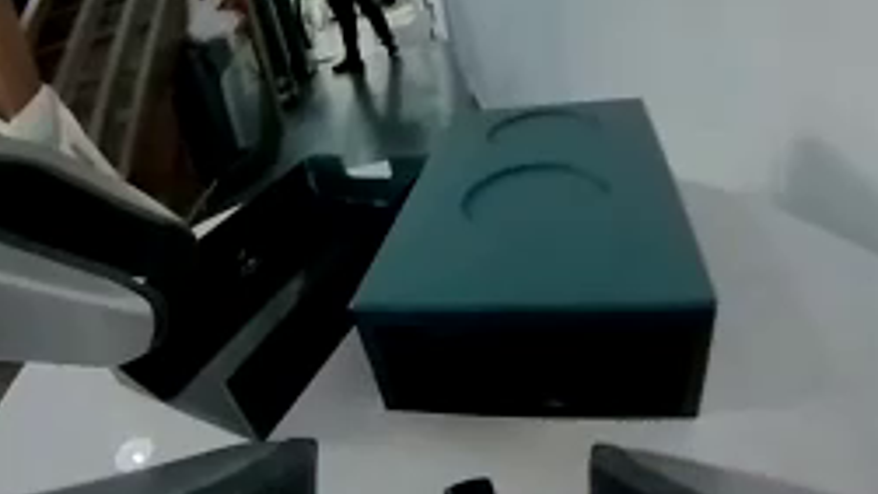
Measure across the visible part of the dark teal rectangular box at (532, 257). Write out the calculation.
True size ≈ 14.5 cm
Endpoints: (379, 257), (701, 257)
Size in pixels = 701 - 379 = 322 px
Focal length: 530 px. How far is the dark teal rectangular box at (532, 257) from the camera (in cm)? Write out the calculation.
Distance = focal length · true size / size in pixels = 530 · 14.5 / 322 = 23.9 cm
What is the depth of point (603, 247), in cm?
23.2
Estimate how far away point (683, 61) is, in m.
0.584
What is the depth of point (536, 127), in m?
0.370
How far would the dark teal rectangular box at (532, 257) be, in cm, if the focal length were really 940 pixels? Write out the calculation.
Distance = focal length · true size / size in pixels = 940 · 14.5 / 322 = 42.3 cm
